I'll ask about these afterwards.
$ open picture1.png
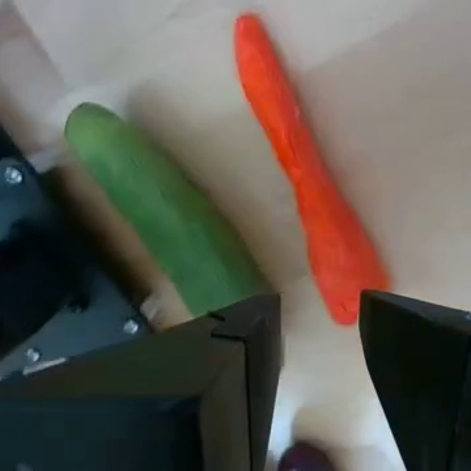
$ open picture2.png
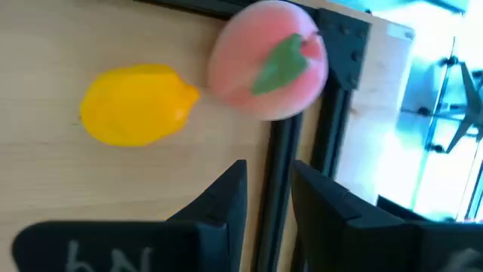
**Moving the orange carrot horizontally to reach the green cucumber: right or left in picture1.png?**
Left.

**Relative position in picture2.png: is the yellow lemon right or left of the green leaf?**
Left.

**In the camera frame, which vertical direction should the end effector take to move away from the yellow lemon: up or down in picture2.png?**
Down.

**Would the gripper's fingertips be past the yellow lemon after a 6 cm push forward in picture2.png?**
Yes.

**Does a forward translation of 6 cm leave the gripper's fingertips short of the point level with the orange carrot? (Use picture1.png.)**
Yes.

